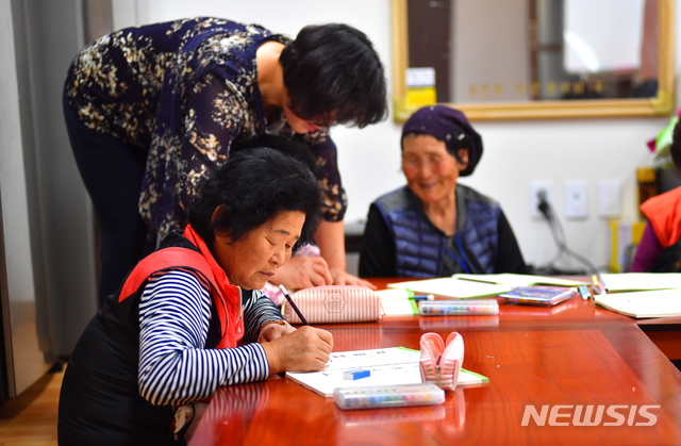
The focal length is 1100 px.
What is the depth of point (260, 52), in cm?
263.3
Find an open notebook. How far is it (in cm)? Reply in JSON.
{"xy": [378, 366], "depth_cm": 200.3}
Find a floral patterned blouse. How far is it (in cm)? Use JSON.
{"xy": [184, 106], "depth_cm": 256.6}
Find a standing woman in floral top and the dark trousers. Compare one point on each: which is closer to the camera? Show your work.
Standing woman in floral top: at (201, 116), depth: about 251.1 cm
Dark trousers: at (112, 198), depth: about 283.8 cm
Comparison: 251.1 < 283.8
Answer: standing woman in floral top
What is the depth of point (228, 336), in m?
2.10
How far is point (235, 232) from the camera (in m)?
2.09
